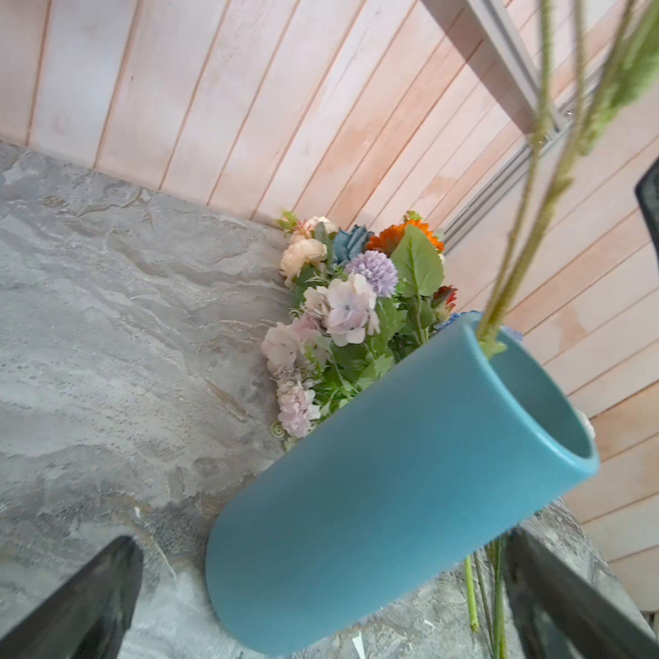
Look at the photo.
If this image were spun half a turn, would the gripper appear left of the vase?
No.
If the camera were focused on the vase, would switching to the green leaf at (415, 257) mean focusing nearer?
No.
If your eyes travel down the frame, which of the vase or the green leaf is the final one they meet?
The vase.
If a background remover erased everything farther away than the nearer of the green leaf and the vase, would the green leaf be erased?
Yes.
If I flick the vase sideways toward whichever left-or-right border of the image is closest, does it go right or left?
Right.
